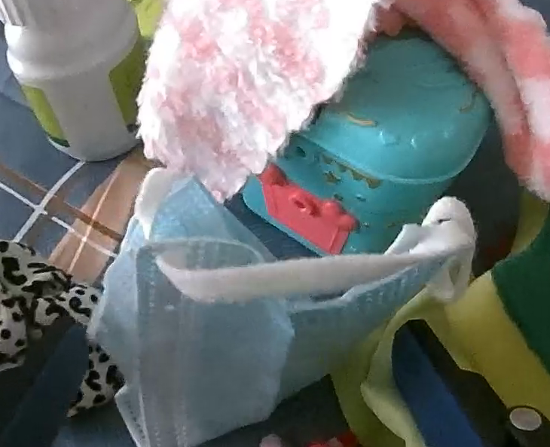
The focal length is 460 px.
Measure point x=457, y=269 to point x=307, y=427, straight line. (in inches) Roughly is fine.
3 inches or so.
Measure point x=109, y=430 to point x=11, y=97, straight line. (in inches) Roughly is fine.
8 inches or so.
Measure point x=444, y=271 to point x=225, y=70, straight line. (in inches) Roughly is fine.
3 inches or so.
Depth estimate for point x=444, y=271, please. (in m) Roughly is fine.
It's roughly 0.10 metres from the lens.
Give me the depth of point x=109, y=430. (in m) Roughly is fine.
That's 0.14 metres.
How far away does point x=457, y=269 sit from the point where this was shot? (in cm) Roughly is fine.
Approximately 10 centimetres.
